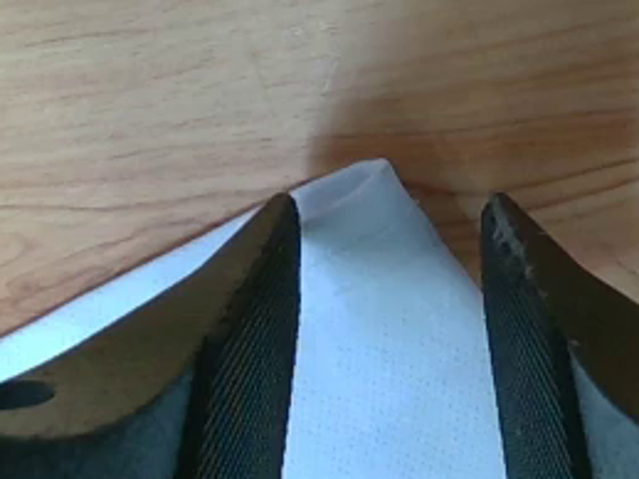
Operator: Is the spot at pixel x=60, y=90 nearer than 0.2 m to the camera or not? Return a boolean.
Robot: True
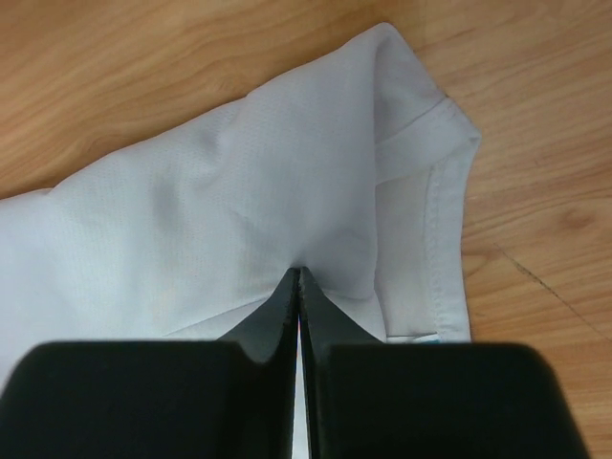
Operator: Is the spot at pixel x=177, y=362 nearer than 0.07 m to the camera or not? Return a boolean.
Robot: True
